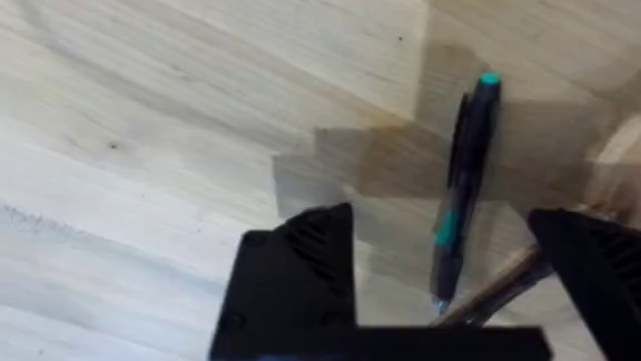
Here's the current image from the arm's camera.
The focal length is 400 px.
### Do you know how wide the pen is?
Around 14 mm, I'd say.

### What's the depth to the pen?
It's about 168 mm away.

